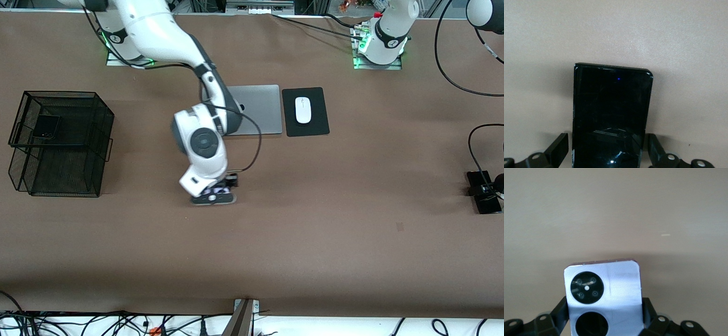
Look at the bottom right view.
Input: Work out how far the lavender phone at (603, 297) is from the camera's viewpoint.
a) 13.2 cm b) 21.1 cm
Output: a
Input: dist the spot at (707, 273) to the spot at (698, 201)?
a) 6.8 cm b) 12.7 cm c) 3.6 cm
Output: b
Input: Depth estimate for the spot at (685, 192), please.
a) 41.1 cm b) 75.6 cm c) 22.3 cm
Output: c
Input: For this image, determine the depth of the spot at (698, 201).
a) 38.6 cm b) 22.6 cm
Output: b
Input: Estimate depth: the spot at (707, 273).
a) 24.0 cm b) 14.8 cm c) 9.2 cm d) 38.7 cm
Output: a
Input: Estimate how far the lavender phone at (603, 297) lies from the spot at (593, 313) in the physical scene.
Output: 1.9 cm.
Input: Camera distance of the spot at (532, 267)?
a) 22.2 cm b) 11.1 cm
Output: a
Input: How distant is the spot at (618, 192) from the spot at (532, 267)?
a) 10.4 cm b) 33.3 cm c) 18.7 cm d) 59.6 cm
Output: c
